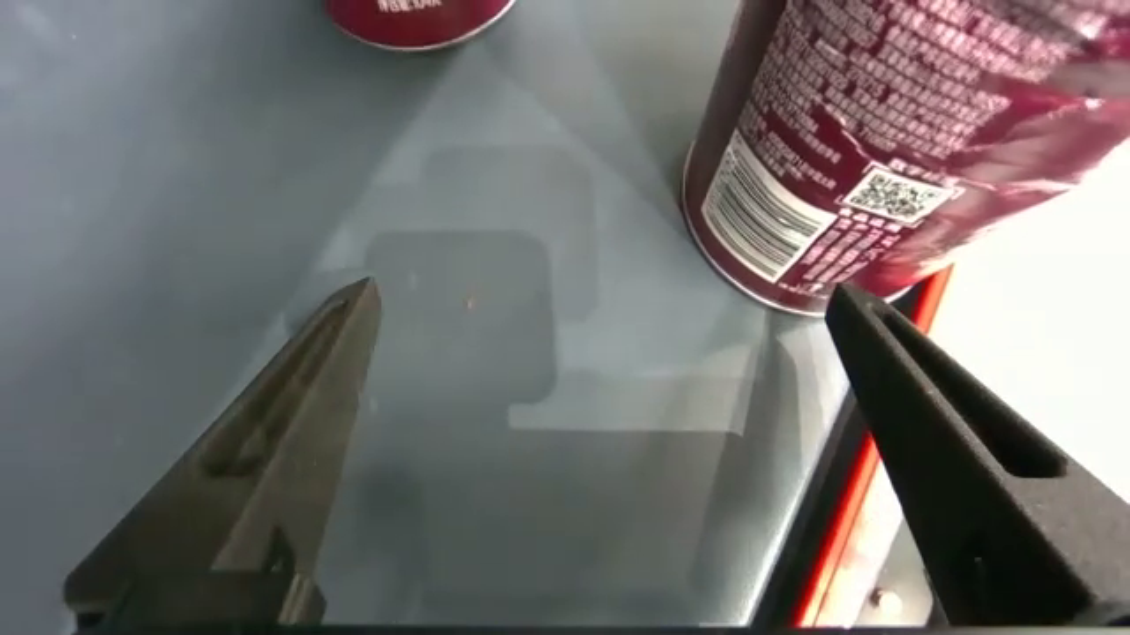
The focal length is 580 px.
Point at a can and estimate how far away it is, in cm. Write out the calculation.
Pixel: (398, 25)
Opposite edges: (338, 25), (489, 25)
Span in pixels = 489 - 338 = 151 px
True span: about 4.6 cm
Distance from the camera = focal length * true span / span in pixels = 580 * 4.6 / 151 = 17.7 cm
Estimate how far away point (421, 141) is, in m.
0.165
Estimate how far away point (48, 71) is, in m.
0.181
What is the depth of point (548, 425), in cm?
13.8
